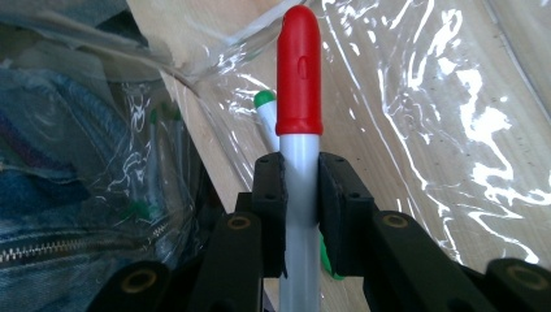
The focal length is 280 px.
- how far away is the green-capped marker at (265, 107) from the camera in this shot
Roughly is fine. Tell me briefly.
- Approximately 188 millimeters.
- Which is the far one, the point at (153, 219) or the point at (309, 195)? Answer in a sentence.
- The more distant is the point at (153, 219).
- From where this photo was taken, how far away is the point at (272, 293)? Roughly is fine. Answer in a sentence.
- I'd say 208 millimeters.
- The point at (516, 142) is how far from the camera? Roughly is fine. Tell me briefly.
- About 179 millimeters.
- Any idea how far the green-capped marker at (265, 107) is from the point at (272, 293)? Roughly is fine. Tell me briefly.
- Around 135 millimeters.
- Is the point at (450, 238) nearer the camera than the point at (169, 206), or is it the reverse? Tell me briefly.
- The point at (450, 238), I think.
